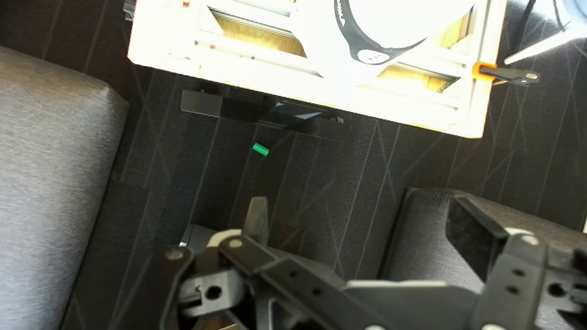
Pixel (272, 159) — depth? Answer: about 4.4 feet
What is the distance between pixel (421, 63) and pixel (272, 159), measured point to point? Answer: about 2.8 feet
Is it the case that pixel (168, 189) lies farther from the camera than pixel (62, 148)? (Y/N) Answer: Y
